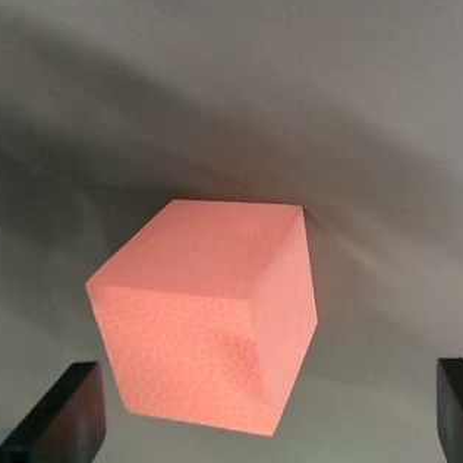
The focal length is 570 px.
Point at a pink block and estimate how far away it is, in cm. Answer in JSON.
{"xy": [204, 304], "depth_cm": 17.3}
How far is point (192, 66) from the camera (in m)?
0.211
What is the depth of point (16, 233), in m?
0.275
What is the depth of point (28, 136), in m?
0.248
